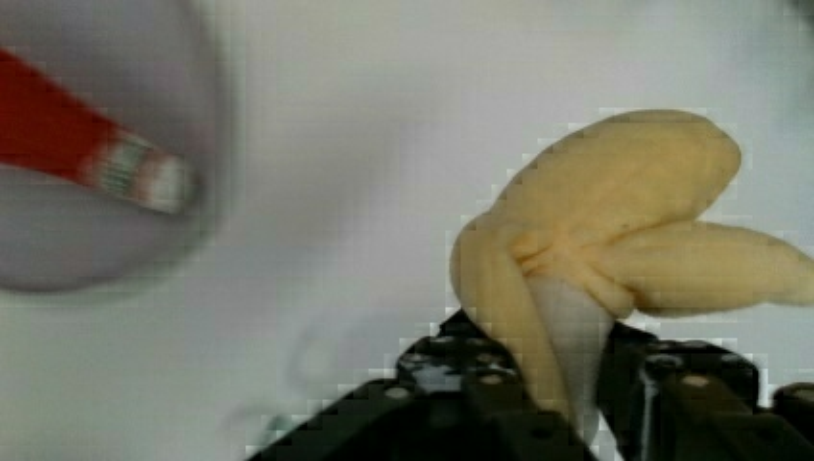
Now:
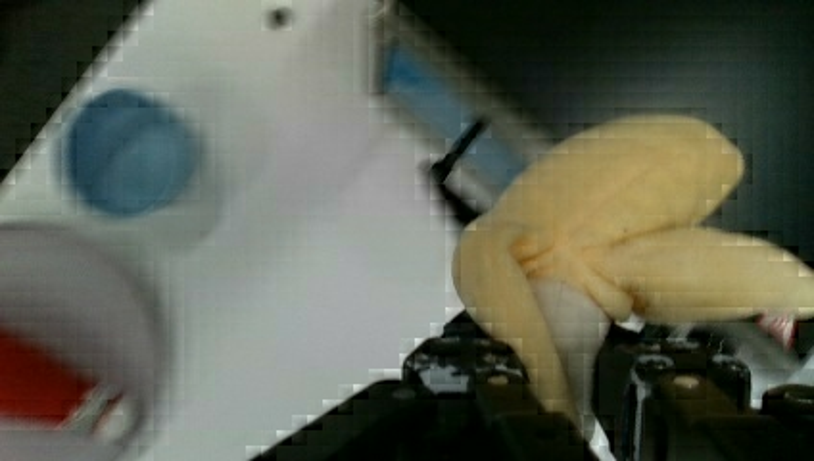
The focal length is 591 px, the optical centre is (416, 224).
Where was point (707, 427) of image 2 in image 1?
on the gripper
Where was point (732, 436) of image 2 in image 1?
on the gripper
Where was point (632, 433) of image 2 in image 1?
on the gripper
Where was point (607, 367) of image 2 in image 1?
on the gripper
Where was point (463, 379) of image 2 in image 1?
on the gripper
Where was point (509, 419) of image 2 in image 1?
on the gripper
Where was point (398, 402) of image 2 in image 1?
on the gripper
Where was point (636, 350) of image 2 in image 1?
on the gripper
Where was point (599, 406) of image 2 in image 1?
on the gripper
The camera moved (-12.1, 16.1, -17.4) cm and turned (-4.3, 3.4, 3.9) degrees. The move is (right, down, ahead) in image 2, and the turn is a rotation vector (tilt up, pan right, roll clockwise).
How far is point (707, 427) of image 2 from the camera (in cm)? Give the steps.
Match in image 1: it moves with the camera, so can't triangulate
Depth by eye: about 10.0 cm
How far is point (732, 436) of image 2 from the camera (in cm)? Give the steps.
Match in image 1: it moves with the camera, so can't triangulate
Depth by eye: about 9.1 cm
